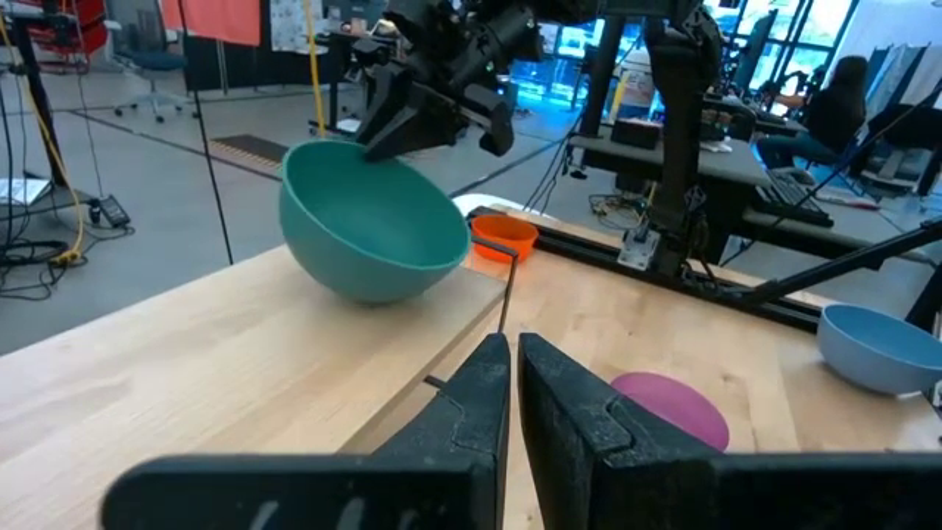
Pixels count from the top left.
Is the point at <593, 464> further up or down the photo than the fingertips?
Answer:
down
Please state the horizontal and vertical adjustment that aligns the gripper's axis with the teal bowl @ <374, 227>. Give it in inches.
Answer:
4.0 inches to the left; 2.1 inches down
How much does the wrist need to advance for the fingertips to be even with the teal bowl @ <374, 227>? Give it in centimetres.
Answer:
31.5 centimetres
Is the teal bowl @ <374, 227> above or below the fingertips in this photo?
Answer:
above
